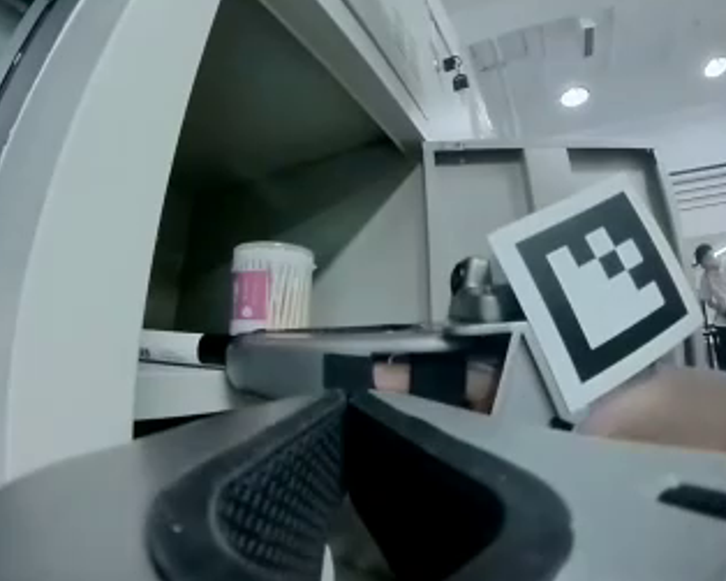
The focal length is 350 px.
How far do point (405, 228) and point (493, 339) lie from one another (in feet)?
0.795

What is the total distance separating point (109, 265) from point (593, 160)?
389 millimetres

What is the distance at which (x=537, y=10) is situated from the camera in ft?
4.353

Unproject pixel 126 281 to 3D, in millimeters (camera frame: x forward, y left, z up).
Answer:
(78, 60, 1)

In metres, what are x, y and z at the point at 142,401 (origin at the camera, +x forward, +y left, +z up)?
(0.134, 0.093, -0.050)

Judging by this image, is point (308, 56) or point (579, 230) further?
point (308, 56)

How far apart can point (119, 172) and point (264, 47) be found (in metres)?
0.204

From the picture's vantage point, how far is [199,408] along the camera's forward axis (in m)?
0.159

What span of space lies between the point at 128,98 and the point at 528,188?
322mm

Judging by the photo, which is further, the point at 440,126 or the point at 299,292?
the point at 440,126

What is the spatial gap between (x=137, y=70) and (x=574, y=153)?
0.362m

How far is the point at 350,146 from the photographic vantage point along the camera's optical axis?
0.380 meters

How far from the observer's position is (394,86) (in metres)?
0.259

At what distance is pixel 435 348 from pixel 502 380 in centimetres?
2.5

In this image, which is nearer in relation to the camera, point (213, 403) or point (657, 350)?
point (657, 350)

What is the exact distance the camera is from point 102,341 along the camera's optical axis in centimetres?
7.2

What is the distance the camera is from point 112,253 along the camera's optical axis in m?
0.074

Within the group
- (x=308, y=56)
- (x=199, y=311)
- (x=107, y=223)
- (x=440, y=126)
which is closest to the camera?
(x=107, y=223)

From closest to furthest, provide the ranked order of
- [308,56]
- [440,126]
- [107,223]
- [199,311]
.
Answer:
[107,223]
[308,56]
[440,126]
[199,311]

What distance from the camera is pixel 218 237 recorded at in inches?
19.16

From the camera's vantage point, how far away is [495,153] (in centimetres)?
31.4

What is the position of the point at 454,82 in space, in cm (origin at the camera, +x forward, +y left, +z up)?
(40.1, -12.4, 27.2)

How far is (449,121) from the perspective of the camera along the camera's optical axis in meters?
0.421
